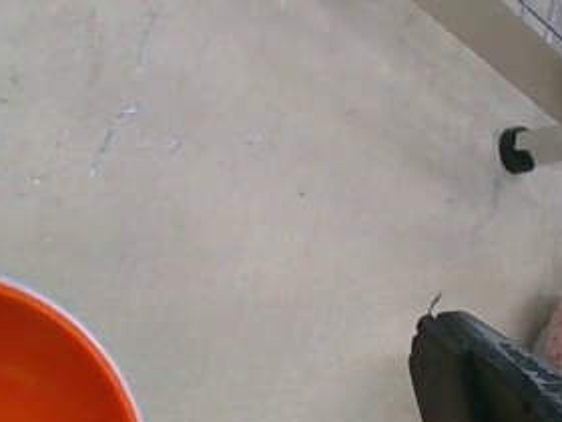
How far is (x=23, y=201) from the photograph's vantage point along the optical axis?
26.7 cm

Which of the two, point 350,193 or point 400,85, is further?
point 400,85

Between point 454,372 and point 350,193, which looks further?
point 350,193

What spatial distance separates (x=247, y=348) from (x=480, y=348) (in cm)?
20.5

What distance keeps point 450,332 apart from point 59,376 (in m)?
0.111

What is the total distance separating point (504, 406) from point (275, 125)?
0.239m

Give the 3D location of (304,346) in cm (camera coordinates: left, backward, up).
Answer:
(-0.8, -33.8, -5.2)

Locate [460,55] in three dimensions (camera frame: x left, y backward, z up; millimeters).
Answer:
(-85, -415, 75)

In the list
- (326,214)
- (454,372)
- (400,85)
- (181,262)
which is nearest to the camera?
(454,372)

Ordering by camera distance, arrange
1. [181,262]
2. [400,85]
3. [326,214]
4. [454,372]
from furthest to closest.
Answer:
[400,85] > [326,214] > [181,262] > [454,372]

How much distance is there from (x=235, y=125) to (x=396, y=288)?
0.348 feet

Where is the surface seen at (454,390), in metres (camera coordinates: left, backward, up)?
(-0.025, -0.126, -0.026)

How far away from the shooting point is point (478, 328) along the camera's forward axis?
0.437 ft

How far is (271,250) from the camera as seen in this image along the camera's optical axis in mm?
331

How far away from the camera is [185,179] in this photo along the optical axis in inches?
12.08

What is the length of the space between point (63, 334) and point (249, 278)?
0.129 meters

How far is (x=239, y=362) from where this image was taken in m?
0.317

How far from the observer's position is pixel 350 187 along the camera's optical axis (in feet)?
1.184

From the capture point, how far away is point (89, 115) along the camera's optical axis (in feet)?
0.930

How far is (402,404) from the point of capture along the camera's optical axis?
1.219ft

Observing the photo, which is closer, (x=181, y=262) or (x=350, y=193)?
(x=181, y=262)

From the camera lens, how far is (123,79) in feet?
0.961

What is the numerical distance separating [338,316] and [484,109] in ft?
0.462
